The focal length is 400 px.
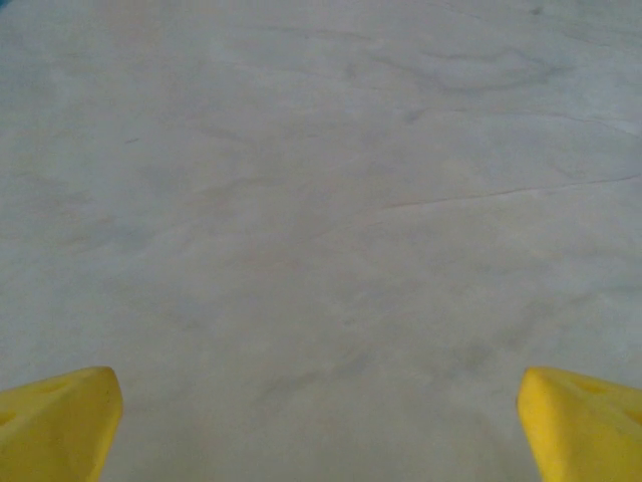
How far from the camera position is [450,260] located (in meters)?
0.139

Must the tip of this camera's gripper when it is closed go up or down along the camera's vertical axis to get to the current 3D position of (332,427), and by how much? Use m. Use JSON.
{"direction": "down", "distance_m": 0.018}

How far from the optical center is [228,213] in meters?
0.154

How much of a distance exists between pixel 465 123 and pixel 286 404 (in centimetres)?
13.9

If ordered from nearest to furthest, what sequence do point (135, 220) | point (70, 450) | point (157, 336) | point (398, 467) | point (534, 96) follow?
point (70, 450) < point (398, 467) < point (157, 336) < point (135, 220) < point (534, 96)

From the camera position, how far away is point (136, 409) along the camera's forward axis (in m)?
0.117

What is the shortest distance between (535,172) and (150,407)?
16.4 centimetres

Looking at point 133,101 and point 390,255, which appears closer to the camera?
point 390,255

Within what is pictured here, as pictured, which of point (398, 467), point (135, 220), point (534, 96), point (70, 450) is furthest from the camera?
point (534, 96)

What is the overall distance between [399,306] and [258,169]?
0.081 m

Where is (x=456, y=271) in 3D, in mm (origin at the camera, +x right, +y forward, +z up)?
(49, 137, -10)

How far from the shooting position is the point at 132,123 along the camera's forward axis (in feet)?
0.604

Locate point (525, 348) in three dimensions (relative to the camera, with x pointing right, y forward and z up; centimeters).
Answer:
(6.5, 12.1, -3.3)

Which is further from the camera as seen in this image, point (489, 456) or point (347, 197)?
point (347, 197)

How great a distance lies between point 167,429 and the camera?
0.372 ft

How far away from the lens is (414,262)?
13.9 cm

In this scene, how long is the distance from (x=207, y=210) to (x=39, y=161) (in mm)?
86

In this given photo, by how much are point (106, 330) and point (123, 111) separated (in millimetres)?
112

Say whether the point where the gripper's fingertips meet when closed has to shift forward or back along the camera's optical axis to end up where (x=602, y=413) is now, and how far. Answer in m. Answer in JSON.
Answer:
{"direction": "back", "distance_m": 0.025}

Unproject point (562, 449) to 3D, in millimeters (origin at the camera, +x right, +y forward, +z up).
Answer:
(50, 79, -42)

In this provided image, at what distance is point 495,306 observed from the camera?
0.129 m

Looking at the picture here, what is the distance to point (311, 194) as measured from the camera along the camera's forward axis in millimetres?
157

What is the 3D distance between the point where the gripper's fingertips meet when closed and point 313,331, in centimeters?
3.5

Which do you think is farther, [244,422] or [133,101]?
[133,101]

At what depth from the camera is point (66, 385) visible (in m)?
0.081

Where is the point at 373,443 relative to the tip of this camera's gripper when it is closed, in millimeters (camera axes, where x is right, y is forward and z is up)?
(16, 17, -21)

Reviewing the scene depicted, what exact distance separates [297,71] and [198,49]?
0.196 ft
